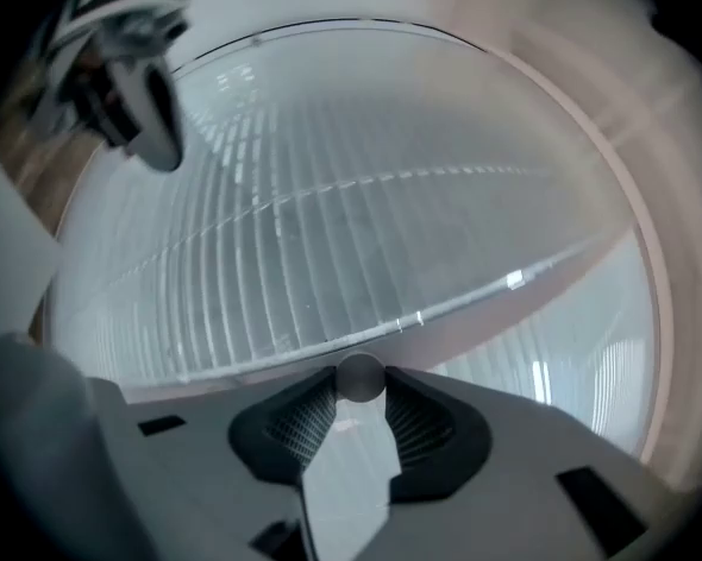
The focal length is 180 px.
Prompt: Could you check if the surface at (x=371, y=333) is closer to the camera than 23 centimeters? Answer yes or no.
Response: Yes

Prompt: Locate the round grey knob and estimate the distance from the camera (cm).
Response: (x=359, y=377), 10.9 centimeters

